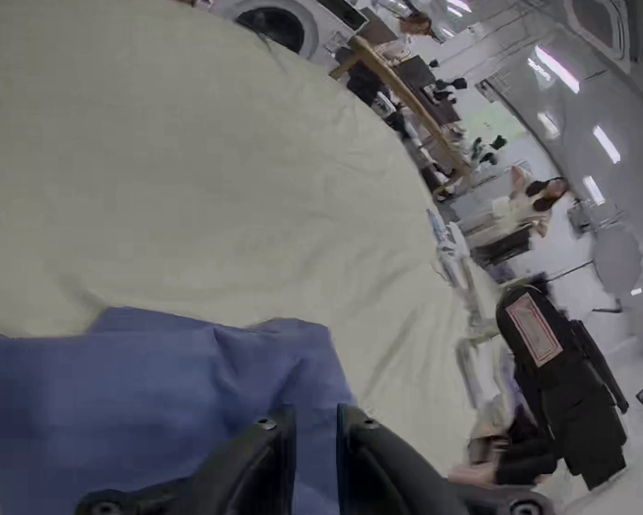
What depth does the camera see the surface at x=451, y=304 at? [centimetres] 58.9 centimetres
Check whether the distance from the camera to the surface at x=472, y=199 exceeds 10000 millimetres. nope
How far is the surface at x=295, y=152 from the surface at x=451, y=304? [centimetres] 48.9 centimetres
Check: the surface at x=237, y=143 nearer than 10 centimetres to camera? nope
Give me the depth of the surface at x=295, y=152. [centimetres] 36.0 centimetres
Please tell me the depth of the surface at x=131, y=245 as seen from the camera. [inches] 6.0 inches
